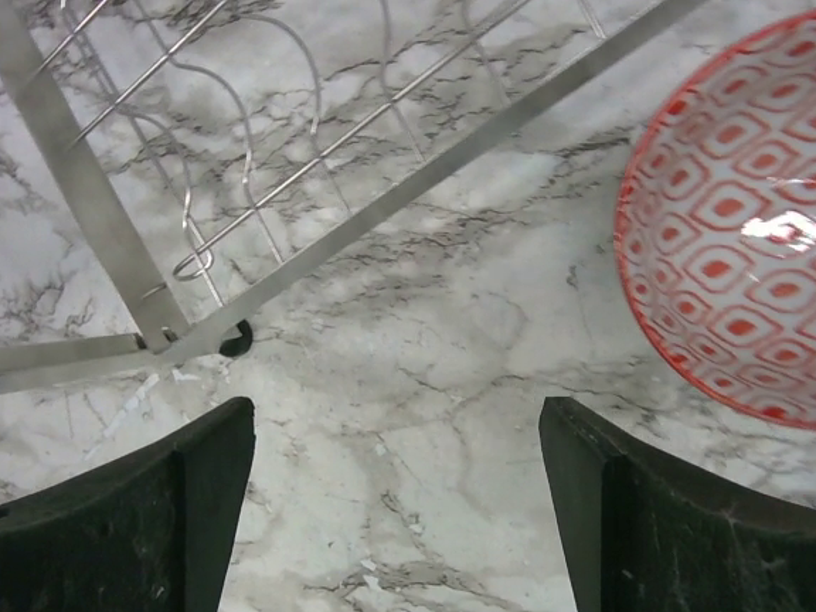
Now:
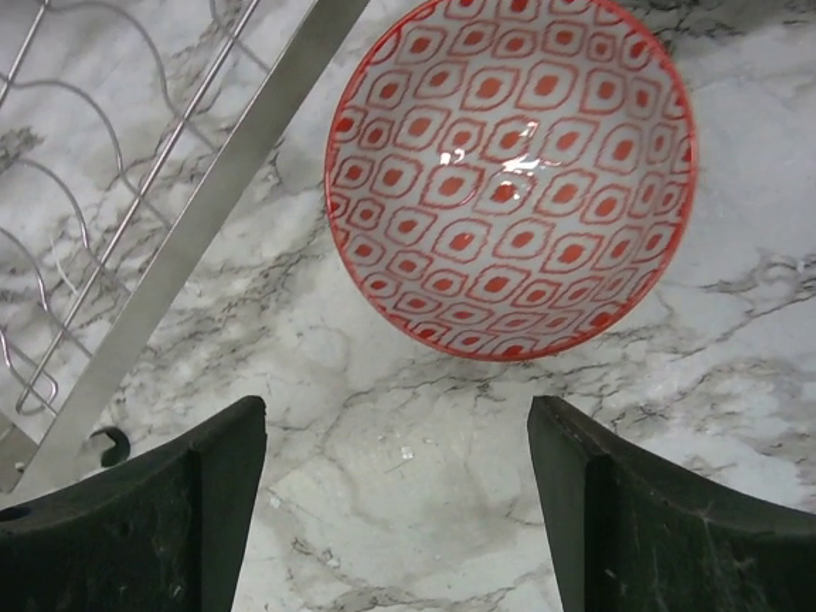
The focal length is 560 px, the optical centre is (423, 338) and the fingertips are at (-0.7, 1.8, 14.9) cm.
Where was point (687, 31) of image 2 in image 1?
out of view
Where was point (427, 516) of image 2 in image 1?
[533, 520]
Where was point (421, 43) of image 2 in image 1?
[804, 47]
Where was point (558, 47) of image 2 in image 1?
out of view
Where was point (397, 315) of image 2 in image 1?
[652, 327]
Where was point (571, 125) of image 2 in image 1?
out of view
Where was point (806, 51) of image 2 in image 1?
out of view
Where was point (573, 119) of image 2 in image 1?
out of view
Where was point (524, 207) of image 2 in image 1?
[800, 258]
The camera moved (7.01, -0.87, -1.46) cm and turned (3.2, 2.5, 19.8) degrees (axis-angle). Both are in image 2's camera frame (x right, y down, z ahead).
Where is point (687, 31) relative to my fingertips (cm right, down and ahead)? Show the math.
Match in image 1: out of view, so can't triangulate
Estimated depth ≈ 22.3 cm
Right of the camera ≈ 10.7 cm
Down from the camera ≈ -12.4 cm
From the fingertips = (right, down, depth) - fingertips = (10.7, -12.4, 22.3) - (-0.7, 1.8, 14.9) = (11.4, -14.2, 7.4) cm
Between the fingers? no
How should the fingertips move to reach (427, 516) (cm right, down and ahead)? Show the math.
Match in image 1: (533, 520)
Lens distortion: small
Without the rotation = (533, 520) rotated by (-3.2, -2.5, -19.8) degrees = (571, 508)
Shift in x = 571 - 427 = 144 px
Pixels from centre = 571 - 423 = 148 px
Depth = (focal length · move right - pixels from centre · move ahead) / shift = (560 · 7.01 - 148 · (-1.46)) / 144 = (3925.6 - (-216.08)) / 144 = 4141.68 / 144 = 28.8 cm
Right of the camera = (x - centre x) · depth / focal length = (427 - 423) · 28.8 / 560 = 0.2 cm
Down from the camera = (y - centre y) · depth / focal length = (516 - 338) · 28.8 / 560 = 9.2 cm
From the fingertips = (right, down, depth) - fingertips = (0.2, 9.2, 28.8) - (-0.7, 1.8, 14.9) = (0.9, 7.4, 13.9) cm
Between the fingers? no
